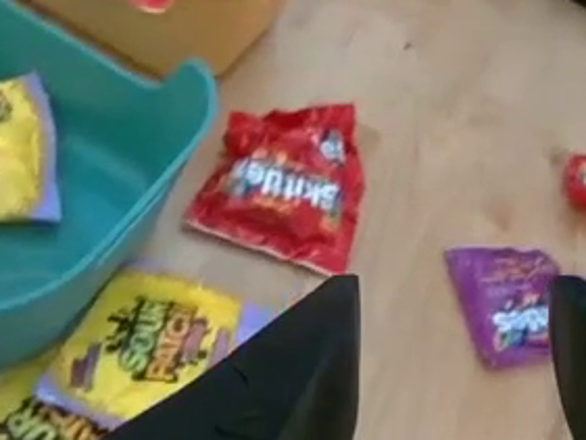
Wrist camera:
Question: Find the depth of the spot at pixel [357, 71]. In millimeters, please.
Answer: ~439 millimetres.

Question: Find the depth of the spot at pixel [307, 105]. In millimeters, please.
Answer: ~410 millimetres.

Question: Find the depth of the spot at pixel [436, 174]. In millimeters, please.
Answer: ~407 millimetres.

Question: Find the depth of the spot at pixel [105, 169]. In millimeters, please.
Answer: ~338 millimetres.

Question: Find the depth of the spot at pixel [5, 80]. In millimeters, please.
Answer: ~340 millimetres.

Question: Find the depth of the spot at pixel [351, 292]. In millimeters, please.
Answer: ~100 millimetres.

